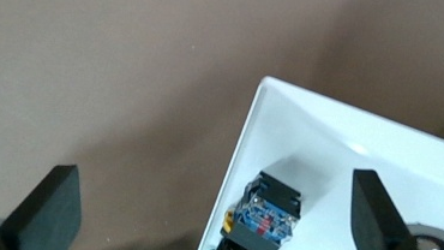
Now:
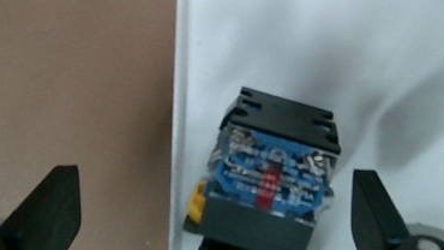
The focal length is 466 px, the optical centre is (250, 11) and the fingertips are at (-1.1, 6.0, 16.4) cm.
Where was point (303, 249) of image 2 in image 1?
out of view
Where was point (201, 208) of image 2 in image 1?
[230, 226]
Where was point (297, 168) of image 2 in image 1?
[279, 220]
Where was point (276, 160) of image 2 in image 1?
[271, 215]
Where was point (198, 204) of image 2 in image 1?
[229, 223]
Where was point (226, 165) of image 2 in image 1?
[248, 211]
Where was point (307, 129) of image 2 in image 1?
[287, 203]
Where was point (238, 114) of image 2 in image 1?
[258, 190]
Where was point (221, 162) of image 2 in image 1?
[246, 209]
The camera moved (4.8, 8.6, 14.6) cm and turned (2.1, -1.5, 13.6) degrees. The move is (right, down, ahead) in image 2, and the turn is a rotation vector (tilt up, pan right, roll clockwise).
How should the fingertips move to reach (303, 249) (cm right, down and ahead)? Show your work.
Match in image 1: out of view, so can't triangulate
Depth by eye: about 14.7 cm
Right of the camera = (x - centre x) * depth / focal length = (303 - 250) * 14.7 / 466 = 1.7 cm
Down from the camera = (y - centre y) * depth / focal length = (249 - 11) * 14.7 / 466 = 7.5 cm
From the fingertips = (right, down, depth) - fingertips = (1.7, 7.5, 14.7) - (-1.1, 6.0, 16.4) = (2.8, 1.5, -1.7) cm
Would closing now pinch that exact spot? maybe
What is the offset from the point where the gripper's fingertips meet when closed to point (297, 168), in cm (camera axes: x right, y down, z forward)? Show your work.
Match in image 1: (279, 220)
Lens distortion: small
Without the rotation = (279, 220) rotated by (-2.1, 1.5, -13.6) degrees = (343, 227)
Parallax in y = 227 - 168 = 59 px
Pixels from centre = 227 - 11 = 216 px
Depth = (focal length * move down - pixels from centre * move ahead) / parallax = (466 * 8.6 - 216 * 14.6) / 59 = (4007.6 - 3153.6) / 59 = 854 / 59 = 14.5 cm
Right of the camera = (x - centre x) * depth / focal length = (297 - 250) * 14.5 / 466 = 1.5 cm
Down from the camera = (y - centre y) * depth / focal length = (168 - 11) * 14.5 / 466 = 4.9 cm
From the fingertips = (right, down, depth) - fingertips = (1.5, 4.9, 14.5) - (-1.1, 6.0, 16.4) = (2.6, -1.1, -1.9) cm
Would closing now pinch that exact spot? maybe
